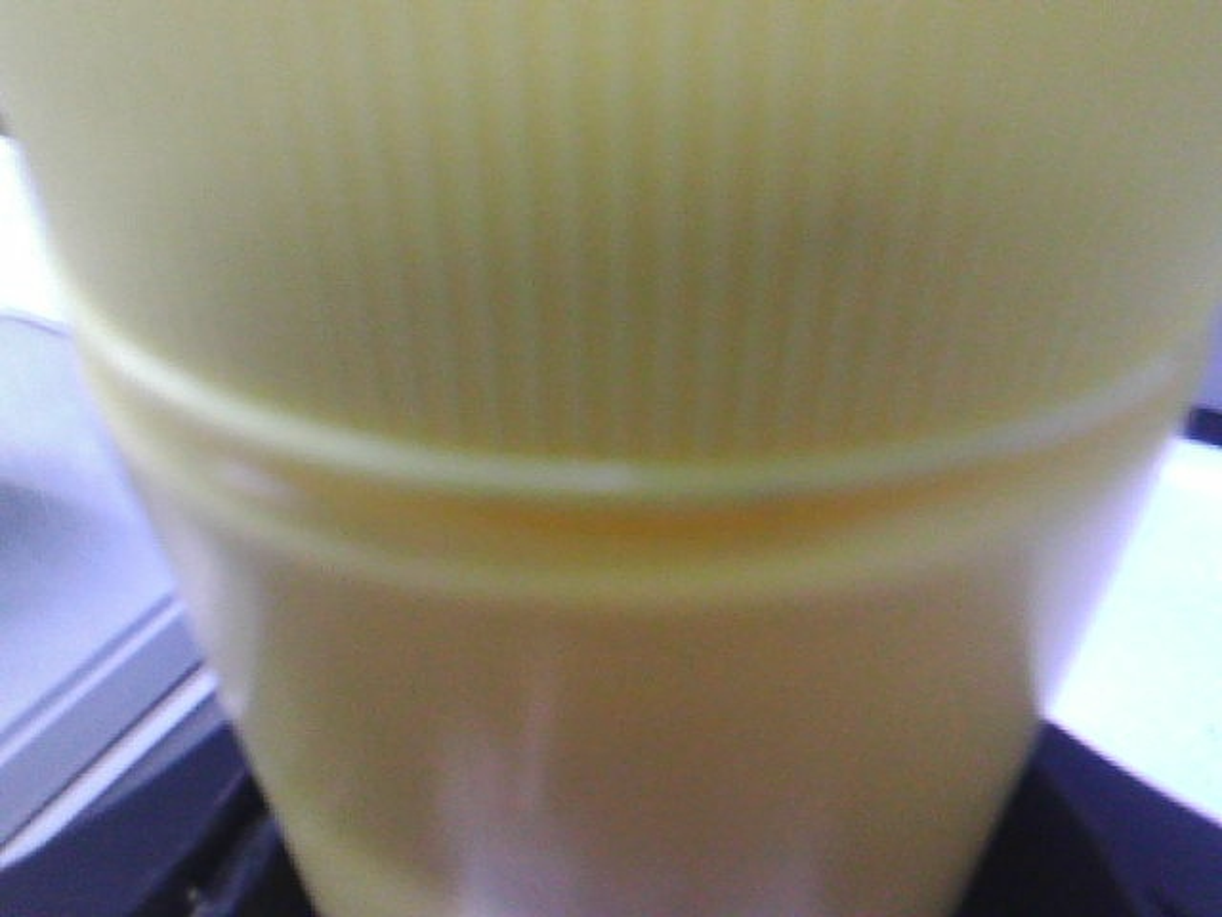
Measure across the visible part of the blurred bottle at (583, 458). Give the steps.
True size ≈ 16.6 cm
Endpoints: (125, 458), (1154, 458)
Size in pixels = 1154 - 125 = 1029 px
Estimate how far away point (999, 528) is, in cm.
14.1
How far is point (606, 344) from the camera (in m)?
0.119
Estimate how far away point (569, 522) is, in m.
0.121
